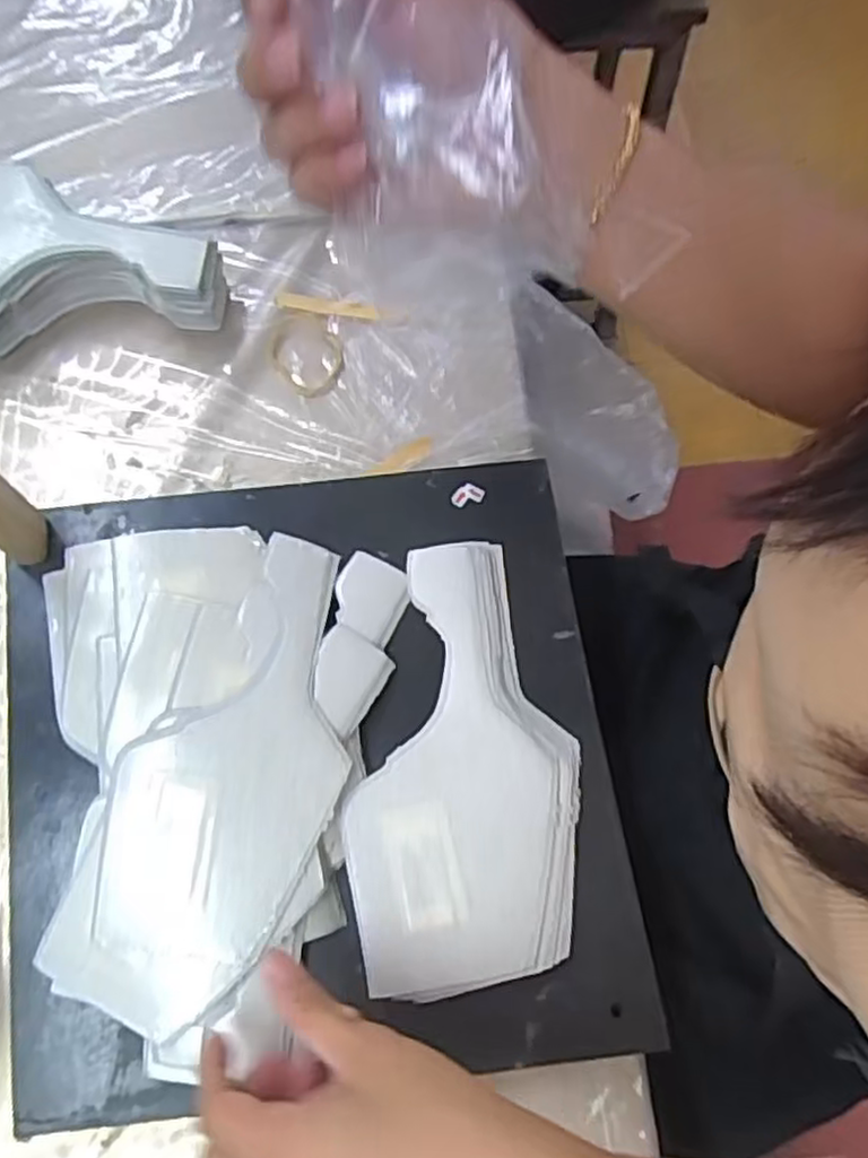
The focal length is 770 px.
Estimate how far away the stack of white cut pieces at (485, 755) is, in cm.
38.0
